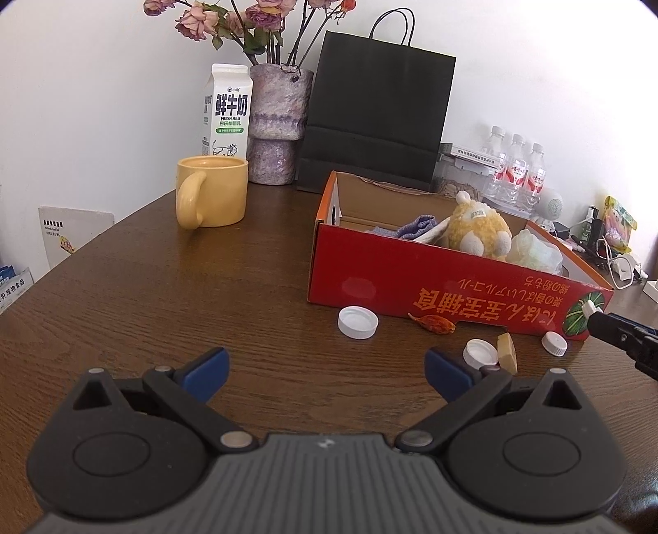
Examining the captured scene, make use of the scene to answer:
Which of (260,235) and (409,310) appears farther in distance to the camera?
(260,235)

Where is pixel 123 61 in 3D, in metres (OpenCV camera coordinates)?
(-0.536, -0.560, 0.522)

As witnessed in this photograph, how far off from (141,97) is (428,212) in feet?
2.40

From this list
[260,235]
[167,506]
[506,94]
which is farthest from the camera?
[506,94]

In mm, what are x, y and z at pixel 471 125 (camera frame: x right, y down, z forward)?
(330, -342, 587)

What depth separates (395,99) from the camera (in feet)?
1.60

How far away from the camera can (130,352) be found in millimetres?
168

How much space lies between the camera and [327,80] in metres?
0.48

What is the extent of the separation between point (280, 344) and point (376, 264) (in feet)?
0.30

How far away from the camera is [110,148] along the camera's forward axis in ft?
2.09

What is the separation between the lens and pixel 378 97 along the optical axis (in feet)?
1.60

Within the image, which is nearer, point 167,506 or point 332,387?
point 167,506

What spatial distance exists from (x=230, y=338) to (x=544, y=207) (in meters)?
0.76

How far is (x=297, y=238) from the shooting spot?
1.202ft

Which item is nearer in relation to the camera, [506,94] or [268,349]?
[268,349]

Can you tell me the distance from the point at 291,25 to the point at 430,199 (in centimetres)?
49.1

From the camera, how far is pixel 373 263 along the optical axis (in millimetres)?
226

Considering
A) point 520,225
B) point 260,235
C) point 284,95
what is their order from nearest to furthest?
point 260,235 < point 520,225 < point 284,95

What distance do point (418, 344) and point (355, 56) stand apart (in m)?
0.51

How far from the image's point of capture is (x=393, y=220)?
0.44 metres

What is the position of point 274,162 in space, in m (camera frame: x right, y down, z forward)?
(-0.102, -0.216, 0.560)

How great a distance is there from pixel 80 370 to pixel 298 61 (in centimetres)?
64.8

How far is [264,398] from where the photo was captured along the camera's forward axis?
0.16 m
